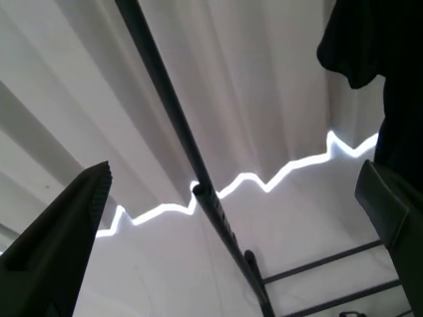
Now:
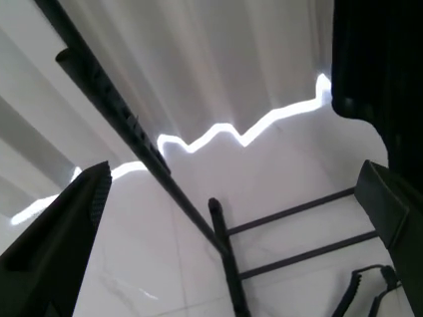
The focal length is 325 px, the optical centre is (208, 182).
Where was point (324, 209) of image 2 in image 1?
[346, 262]
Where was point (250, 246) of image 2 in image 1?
[284, 294]
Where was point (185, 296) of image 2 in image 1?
out of view
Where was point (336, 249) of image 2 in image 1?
[359, 298]
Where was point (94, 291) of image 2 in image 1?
out of view
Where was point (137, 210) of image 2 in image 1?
[178, 259]
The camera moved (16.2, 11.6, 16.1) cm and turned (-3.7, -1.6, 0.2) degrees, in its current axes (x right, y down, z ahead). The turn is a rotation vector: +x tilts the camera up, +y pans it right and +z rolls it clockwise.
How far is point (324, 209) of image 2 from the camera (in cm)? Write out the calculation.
Same point in image 1: (346, 262)
Lens distortion: small
With the camera's turn undone = (346, 262) rotated by (3.7, 1.6, -0.2) degrees = (355, 240)
Shift in x = 355 - 324 = 31 px
Pixels from centre = 355 - 208 = 147 px
Depth = (focal length · move right - pixels from centre · move ahead) / shift = (325 · 16.2 - 147 · 16.1) / 31 = (5265 - 2366.7) / 31 = 2898.3 / 31 = 93.5 cm
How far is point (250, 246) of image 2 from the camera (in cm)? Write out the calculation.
Same point in image 1: (284, 294)
Lens distortion: small
With the camera's turn undone = (284, 294) rotated by (3.7, 1.6, -0.2) degrees = (292, 271)
Shift in x = 292 - 250 = 42 px
Pixels from centre = 292 - 208 = 84 px
Depth = (focal length · move right - pixels from centre · move ahead) / shift = (325 · 16.2 - 84 · 16.1) / 42 = (5265 - 1352.4) / 42 = 3912.6 / 42 = 93.2 cm
